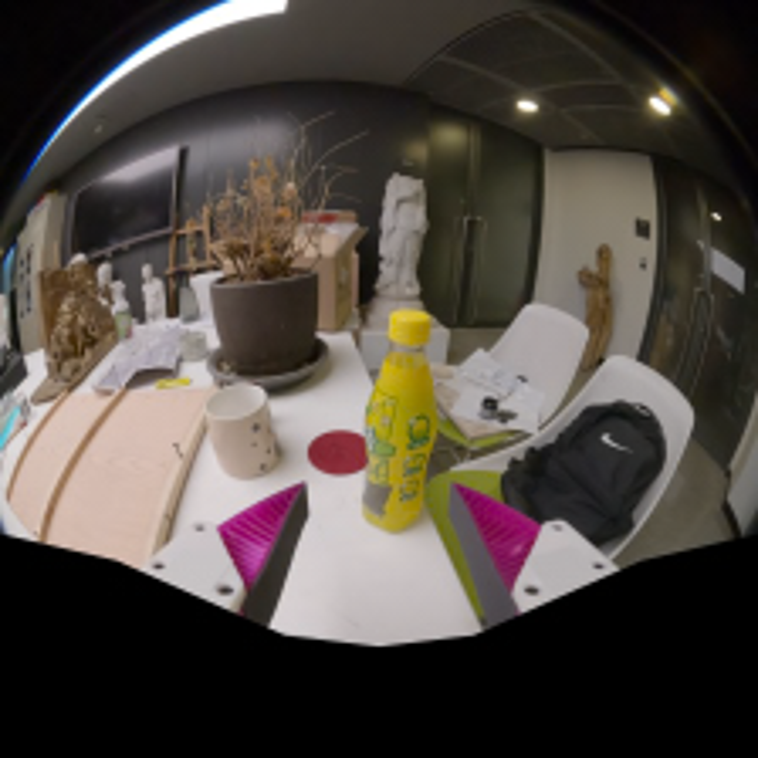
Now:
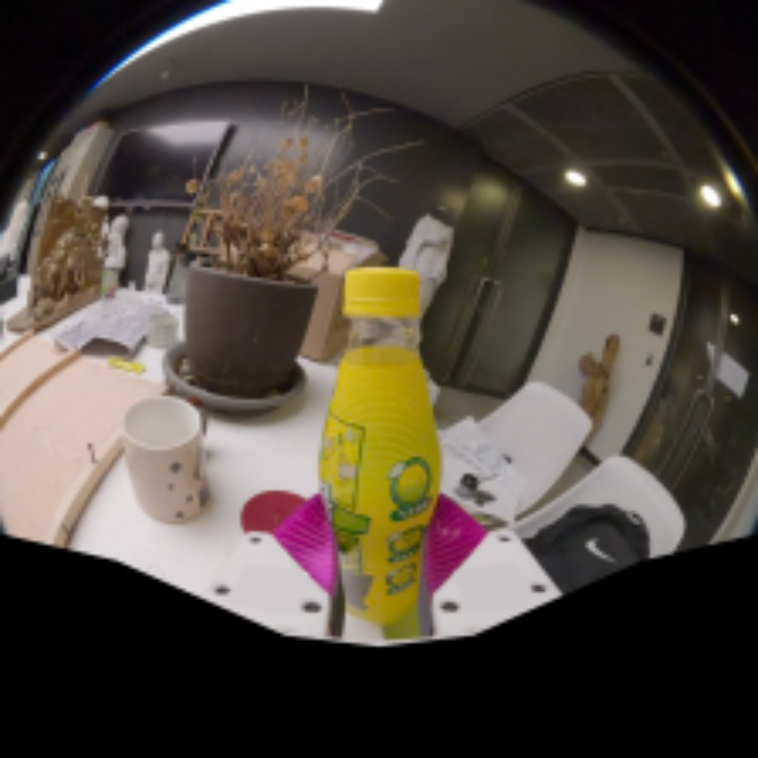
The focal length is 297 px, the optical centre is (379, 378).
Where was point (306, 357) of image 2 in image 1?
[323, 330]
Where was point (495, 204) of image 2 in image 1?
[458, 145]
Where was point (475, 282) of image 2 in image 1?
[458, 223]
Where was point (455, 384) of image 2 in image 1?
[463, 323]
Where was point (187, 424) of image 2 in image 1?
[255, 398]
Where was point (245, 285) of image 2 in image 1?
[263, 289]
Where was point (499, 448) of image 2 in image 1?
[513, 371]
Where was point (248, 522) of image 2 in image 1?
[314, 458]
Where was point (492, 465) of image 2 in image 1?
[509, 387]
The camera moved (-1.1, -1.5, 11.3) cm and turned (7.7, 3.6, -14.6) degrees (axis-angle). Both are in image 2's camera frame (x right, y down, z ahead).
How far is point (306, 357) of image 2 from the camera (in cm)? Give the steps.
Same point in image 1: (323, 330)
Lens distortion: small
Corrected for the turn = (323, 330) rotated by (-7.7, -3.6, 14.6) degrees = (314, 355)
Parallax in x = 314 - 306 = 8 px, too small to triangulate
Estimated depth ≈ 73.5 cm
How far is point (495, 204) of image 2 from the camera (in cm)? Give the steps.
Same point in image 1: (458, 145)
Lens distortion: too large to triangulate
Estimated depth ≈ 267.6 cm
